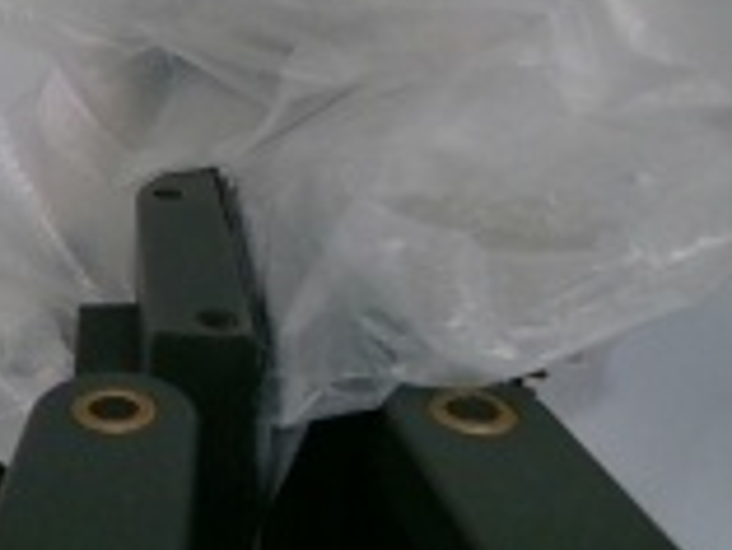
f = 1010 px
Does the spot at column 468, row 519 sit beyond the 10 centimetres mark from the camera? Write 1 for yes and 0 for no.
0

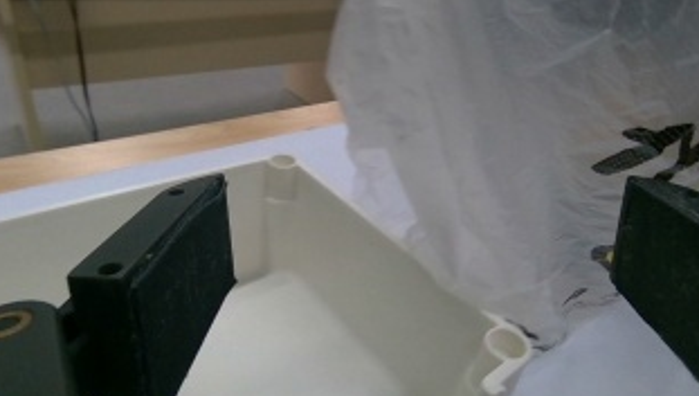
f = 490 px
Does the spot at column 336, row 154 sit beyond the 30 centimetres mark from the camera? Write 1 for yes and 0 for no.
1

